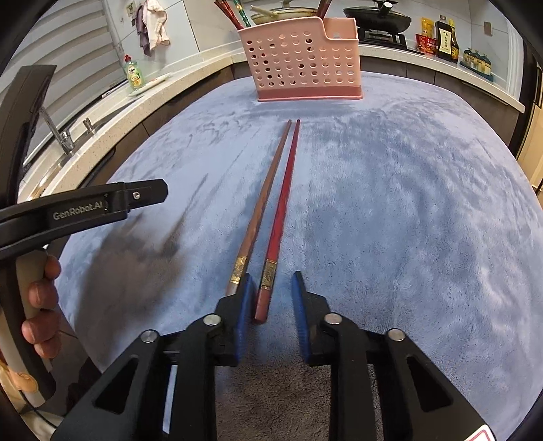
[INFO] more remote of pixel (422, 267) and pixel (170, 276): Pixel (170, 276)
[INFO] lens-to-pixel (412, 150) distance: 6.8 inches
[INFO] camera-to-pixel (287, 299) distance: 4.7 inches
